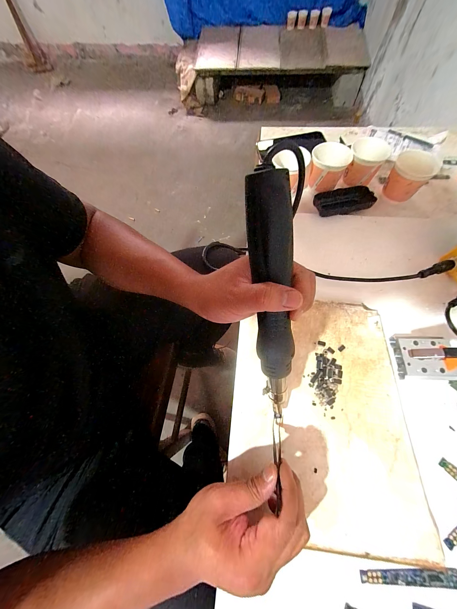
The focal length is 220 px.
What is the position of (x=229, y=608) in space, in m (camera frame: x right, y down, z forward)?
(0.001, 0.323, 0.237)

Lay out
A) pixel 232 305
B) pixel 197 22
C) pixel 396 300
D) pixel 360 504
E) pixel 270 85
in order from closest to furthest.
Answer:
pixel 232 305
pixel 360 504
pixel 396 300
pixel 270 85
pixel 197 22

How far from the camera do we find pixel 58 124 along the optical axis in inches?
72.97

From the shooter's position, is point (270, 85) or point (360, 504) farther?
point (270, 85)

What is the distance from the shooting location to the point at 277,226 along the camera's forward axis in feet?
0.572

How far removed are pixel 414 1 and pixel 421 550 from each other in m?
2.150

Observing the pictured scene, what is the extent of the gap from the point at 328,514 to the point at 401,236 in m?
0.441

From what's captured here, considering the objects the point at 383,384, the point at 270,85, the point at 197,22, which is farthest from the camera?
the point at 197,22

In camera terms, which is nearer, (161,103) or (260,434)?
(260,434)

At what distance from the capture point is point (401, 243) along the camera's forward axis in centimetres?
39.9

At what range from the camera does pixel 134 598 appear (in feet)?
0.672

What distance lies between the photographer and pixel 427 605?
0.227 m

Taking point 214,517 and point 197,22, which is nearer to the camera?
point 214,517

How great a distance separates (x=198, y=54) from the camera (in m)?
1.699

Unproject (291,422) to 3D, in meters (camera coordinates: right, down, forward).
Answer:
(0.082, 0.152, 0.288)

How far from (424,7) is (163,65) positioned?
1841 millimetres

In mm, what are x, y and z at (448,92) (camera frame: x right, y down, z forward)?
(909, -875, 921)

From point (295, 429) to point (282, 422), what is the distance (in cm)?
1.7

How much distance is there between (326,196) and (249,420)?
0.423 meters

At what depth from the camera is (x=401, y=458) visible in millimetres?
269

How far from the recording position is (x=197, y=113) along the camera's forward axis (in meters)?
1.742

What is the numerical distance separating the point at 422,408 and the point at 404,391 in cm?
2.8

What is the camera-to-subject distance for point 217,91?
1.793m
